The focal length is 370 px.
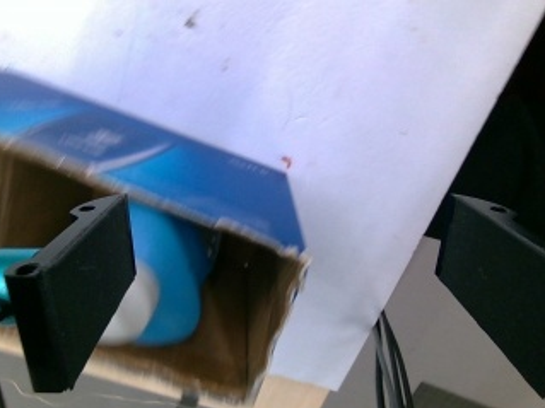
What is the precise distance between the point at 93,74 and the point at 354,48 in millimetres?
212

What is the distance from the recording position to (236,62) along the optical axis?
29.7 centimetres

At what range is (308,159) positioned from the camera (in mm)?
325

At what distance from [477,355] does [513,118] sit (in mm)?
1071

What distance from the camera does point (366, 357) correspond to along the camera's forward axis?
1195mm

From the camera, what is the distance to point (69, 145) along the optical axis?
0.573ft

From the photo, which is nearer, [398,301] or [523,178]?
[523,178]

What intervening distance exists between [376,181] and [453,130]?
0.250 feet

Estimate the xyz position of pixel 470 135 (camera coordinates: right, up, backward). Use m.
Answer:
(0.169, 0.059, -0.326)

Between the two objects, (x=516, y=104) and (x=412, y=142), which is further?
(x=516, y=104)

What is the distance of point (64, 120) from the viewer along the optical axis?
0.21m

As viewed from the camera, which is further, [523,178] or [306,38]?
[523,178]

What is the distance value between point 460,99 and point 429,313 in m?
0.98

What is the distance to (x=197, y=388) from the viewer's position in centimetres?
19.7

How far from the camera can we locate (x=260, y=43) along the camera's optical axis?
294 millimetres

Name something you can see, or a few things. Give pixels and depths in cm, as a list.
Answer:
- carton (147, 168): 19.3 cm
- bottle (169, 282): 20.2 cm

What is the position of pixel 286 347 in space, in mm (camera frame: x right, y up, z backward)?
(14, -149, -385)

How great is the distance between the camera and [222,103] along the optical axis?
1.004ft
